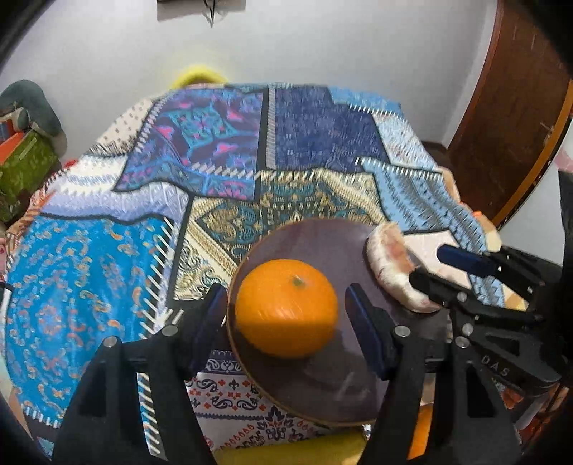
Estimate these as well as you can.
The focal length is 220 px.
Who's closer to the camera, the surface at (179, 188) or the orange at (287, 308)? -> The orange at (287, 308)
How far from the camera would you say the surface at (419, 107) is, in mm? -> 1310 millimetres
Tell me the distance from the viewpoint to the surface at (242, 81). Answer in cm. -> 94.2 centimetres
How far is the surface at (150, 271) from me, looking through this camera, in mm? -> 164 millimetres
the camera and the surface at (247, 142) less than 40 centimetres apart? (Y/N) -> Y
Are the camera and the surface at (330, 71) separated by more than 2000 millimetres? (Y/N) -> N
